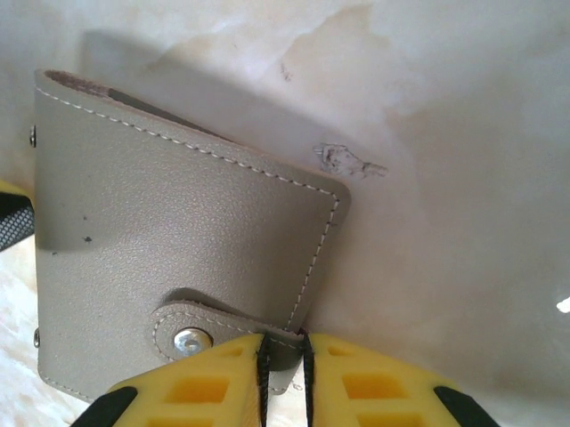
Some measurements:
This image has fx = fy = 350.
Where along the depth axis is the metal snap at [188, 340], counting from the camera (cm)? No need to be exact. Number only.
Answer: 9
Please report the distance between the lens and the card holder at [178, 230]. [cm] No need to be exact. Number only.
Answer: 8
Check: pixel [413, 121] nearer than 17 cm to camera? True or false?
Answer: True
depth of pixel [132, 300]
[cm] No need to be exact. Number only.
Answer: 10
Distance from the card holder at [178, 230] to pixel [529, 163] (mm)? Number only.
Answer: 74
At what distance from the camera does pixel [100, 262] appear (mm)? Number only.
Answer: 93
